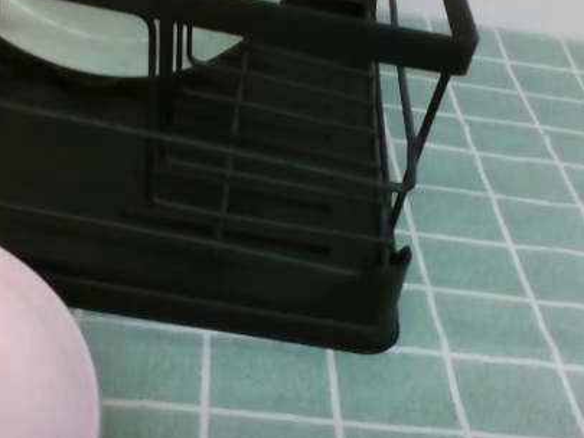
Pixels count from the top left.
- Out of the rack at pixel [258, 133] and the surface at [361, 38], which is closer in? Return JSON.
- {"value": "surface at [361, 38]"}
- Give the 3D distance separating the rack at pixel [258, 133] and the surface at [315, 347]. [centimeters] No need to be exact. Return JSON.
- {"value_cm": 14}
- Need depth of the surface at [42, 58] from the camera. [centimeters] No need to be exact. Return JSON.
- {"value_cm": 43}
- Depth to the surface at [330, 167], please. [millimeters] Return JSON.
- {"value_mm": 460}
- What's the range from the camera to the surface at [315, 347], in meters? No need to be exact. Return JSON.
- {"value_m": 0.37}
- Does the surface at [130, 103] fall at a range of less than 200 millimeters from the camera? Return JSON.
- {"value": false}
